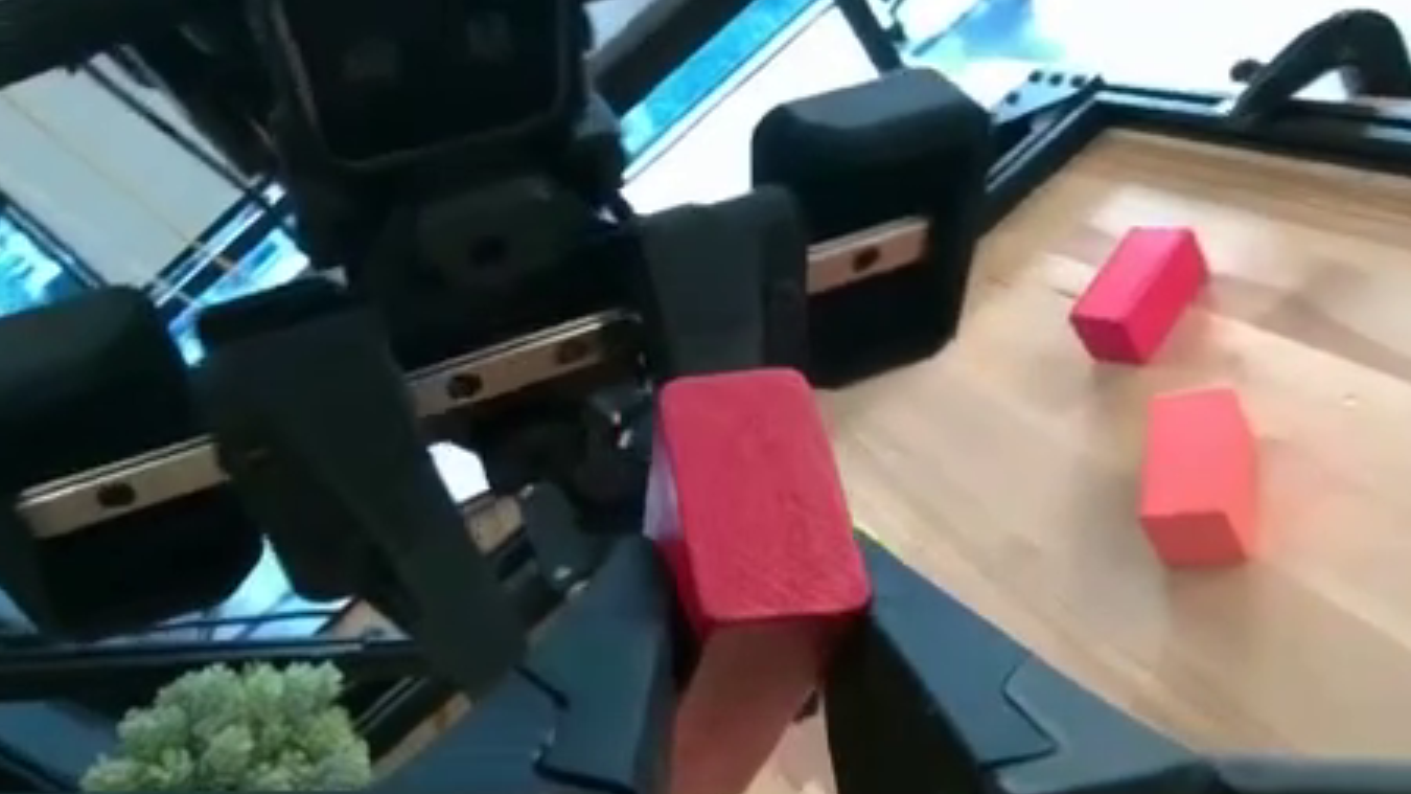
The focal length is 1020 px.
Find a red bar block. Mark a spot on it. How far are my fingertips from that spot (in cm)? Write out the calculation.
Where the fingertips would meet: pixel (748, 580), depth ≈ 10.9 cm
Red bar block: pixel (1202, 506), depth ≈ 35.7 cm
Ahead = object depth - fingertip depth = 35.7 - 10.9 = 24.8 cm
Right of the fingertips ≈ 18.4 cm
Down from the fingertips ≈ 1.7 cm
Distance = √(ahead² + right² + down²) = √(24.8² + 18.4² + 1.7²) = 30.9 cm
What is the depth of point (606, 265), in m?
0.17
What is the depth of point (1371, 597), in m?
0.33
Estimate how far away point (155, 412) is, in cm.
16.1
